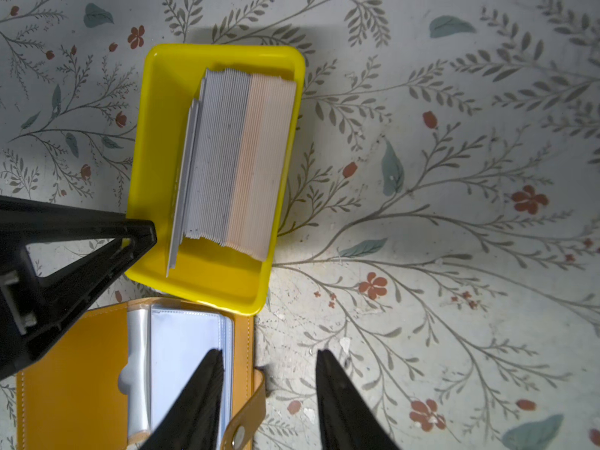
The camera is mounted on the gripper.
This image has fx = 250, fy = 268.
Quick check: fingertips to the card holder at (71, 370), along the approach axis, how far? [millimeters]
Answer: about 46mm
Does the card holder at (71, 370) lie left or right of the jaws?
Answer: left
